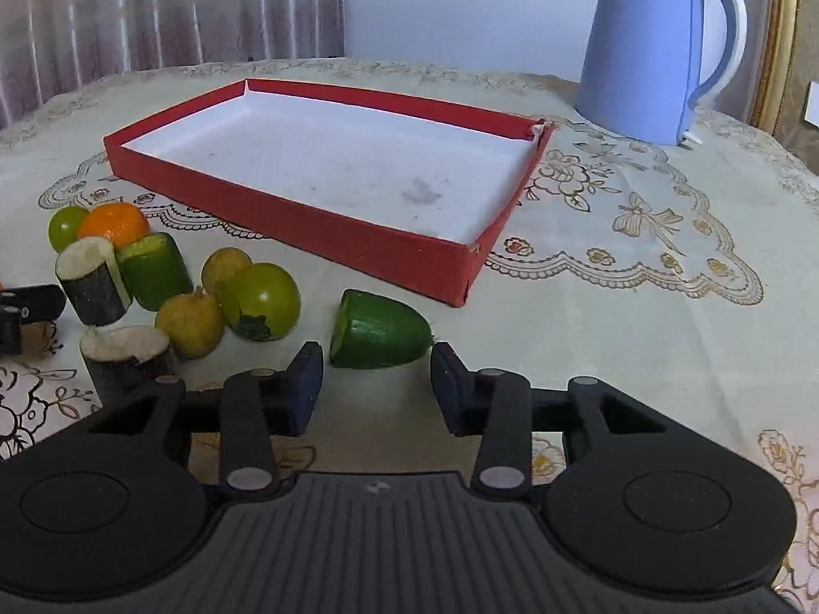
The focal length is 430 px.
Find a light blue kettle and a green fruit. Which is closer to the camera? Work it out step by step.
Light blue kettle: pixel (640, 88), depth ≈ 38.8 cm
Green fruit: pixel (378, 332), depth ≈ 16.1 cm
Compare the depths: 16.1 < 38.8
Answer: green fruit
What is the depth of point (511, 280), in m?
0.22
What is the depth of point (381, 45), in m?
1.23
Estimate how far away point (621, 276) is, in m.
0.22
